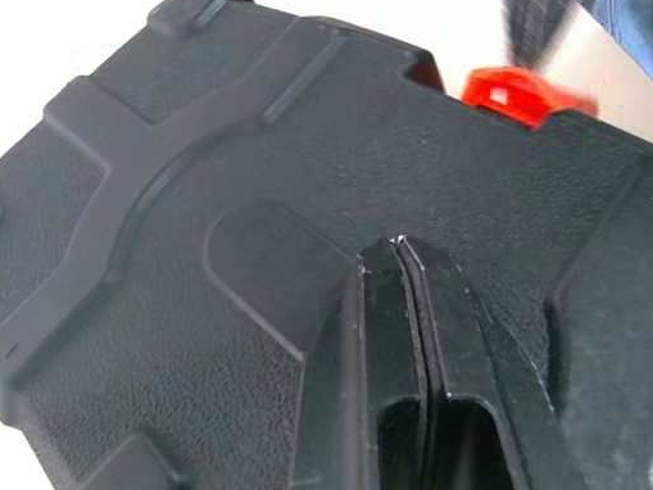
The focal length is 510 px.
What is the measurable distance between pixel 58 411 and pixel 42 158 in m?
0.084

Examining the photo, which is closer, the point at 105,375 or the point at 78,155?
the point at 105,375

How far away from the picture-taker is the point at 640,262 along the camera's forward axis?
92 mm

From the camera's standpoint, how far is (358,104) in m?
0.135

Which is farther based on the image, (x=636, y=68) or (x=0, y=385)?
(x=636, y=68)

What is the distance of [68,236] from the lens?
0.475ft

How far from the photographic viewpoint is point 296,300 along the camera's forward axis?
0.362 feet

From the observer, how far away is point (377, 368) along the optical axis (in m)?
0.061

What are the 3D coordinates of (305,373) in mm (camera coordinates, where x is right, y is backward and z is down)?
(-3, -67, 17)

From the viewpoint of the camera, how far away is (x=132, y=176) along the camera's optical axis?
0.145m

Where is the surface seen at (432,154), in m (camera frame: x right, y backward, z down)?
(0.025, -0.119, -0.022)

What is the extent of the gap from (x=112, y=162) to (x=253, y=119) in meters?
0.045

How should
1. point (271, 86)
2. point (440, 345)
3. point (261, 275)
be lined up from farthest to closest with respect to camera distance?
1. point (271, 86)
2. point (261, 275)
3. point (440, 345)

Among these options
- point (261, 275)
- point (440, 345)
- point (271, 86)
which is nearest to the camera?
point (440, 345)

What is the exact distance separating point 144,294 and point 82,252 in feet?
0.088

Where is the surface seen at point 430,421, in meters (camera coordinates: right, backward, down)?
(0.012, -0.060, 0.021)

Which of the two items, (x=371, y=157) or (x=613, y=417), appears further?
(x=371, y=157)

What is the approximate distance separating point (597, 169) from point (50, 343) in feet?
0.439

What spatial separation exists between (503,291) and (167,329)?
75mm

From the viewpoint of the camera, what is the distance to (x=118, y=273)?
131mm

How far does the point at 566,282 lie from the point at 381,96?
0.069 meters

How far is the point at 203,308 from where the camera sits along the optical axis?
11.7 centimetres

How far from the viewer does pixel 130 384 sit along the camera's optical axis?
11.6 centimetres
